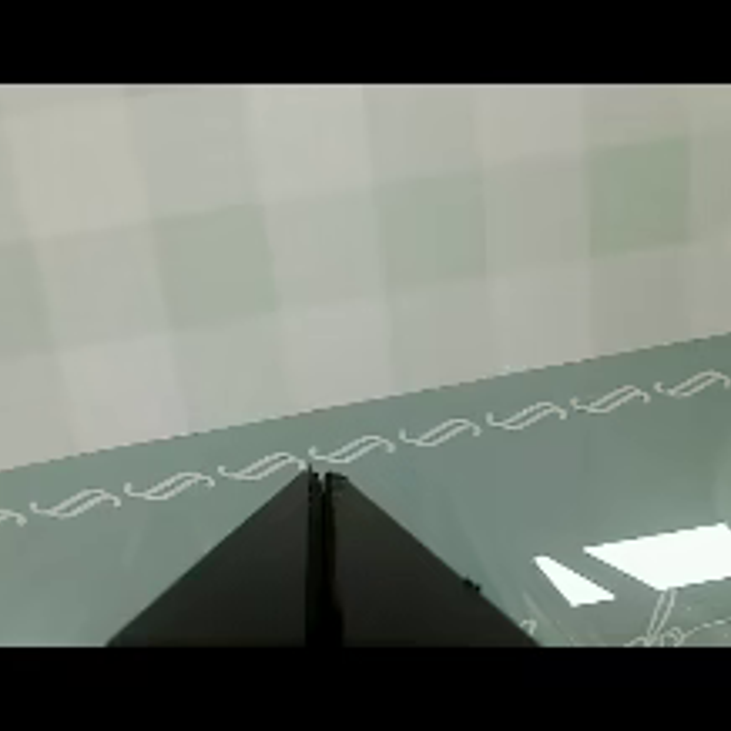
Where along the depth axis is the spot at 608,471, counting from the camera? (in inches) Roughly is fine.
The distance between the lens and the spot at 608,471 is 13 inches.
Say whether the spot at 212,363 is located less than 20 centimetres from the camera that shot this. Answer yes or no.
No.
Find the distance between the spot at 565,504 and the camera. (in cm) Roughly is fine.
In camera coordinates, the spot at 565,504 has a depth of 33 centimetres.
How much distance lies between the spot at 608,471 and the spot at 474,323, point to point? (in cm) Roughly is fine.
The spot at 608,471 and the spot at 474,323 are 9 centimetres apart.
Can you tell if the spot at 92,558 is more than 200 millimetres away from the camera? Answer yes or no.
Yes.
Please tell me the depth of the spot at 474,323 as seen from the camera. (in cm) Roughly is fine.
In camera coordinates, the spot at 474,323 has a depth of 31 centimetres.
